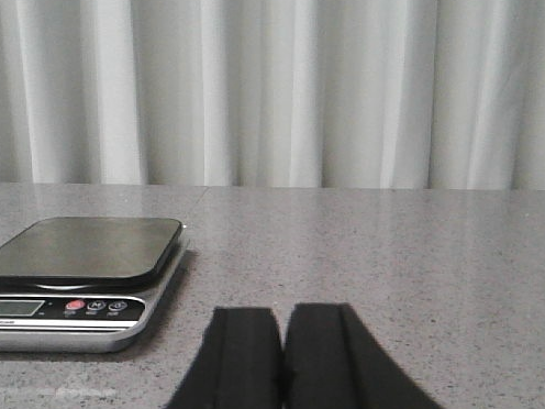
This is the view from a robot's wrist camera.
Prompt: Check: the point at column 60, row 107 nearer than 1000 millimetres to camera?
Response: Yes

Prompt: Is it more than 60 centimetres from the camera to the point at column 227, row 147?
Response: Yes

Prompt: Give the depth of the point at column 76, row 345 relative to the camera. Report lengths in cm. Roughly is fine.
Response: Its depth is about 34 centimetres.

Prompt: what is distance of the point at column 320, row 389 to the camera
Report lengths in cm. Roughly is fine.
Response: That's 8 centimetres.

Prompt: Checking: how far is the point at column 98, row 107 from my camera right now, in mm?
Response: Looks like 816 millimetres.

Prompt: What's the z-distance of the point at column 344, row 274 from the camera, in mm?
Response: Maybe 487 millimetres.

